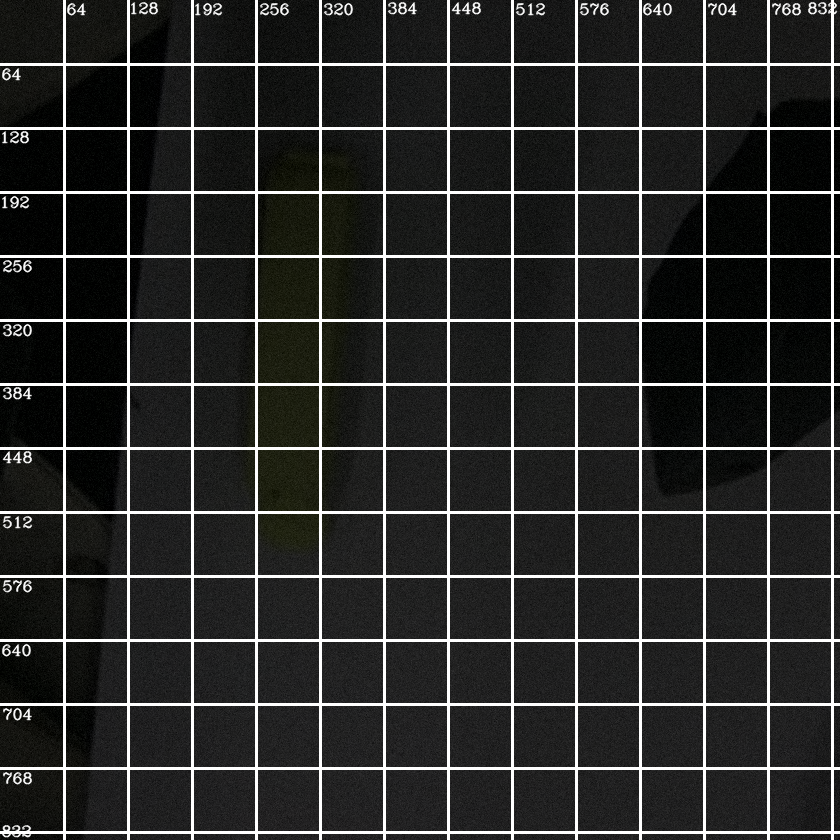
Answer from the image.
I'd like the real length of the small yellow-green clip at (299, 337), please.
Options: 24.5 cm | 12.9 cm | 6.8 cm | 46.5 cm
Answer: 6.8 cm
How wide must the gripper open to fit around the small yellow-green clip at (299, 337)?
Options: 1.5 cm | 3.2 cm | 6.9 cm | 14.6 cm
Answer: 1.5 cm
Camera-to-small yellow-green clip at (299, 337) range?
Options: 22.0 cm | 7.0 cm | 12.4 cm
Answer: 12.4 cm
